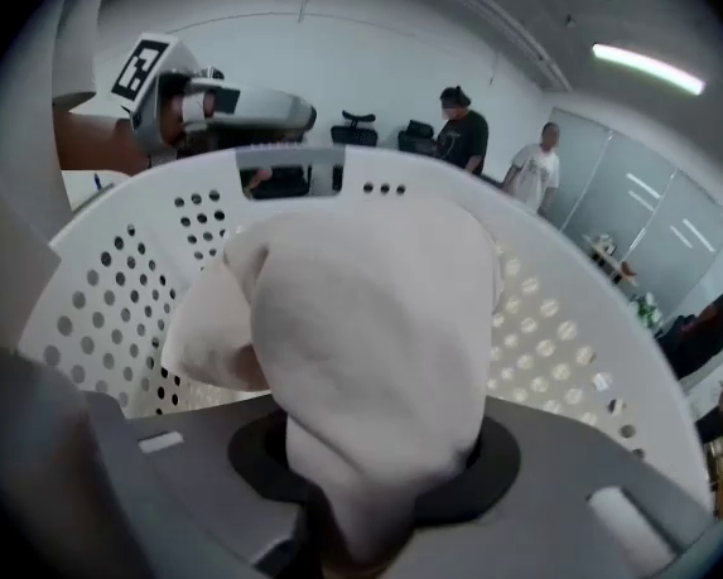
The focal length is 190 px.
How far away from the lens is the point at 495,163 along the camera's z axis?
2.225m

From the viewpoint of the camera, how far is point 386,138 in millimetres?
1832

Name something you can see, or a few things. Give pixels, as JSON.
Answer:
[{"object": "cloth", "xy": [376, 326]}]

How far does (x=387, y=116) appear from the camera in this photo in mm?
1658

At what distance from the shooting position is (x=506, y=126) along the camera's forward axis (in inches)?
71.99

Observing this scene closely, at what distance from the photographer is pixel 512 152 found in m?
2.119

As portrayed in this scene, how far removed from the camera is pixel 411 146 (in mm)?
1840
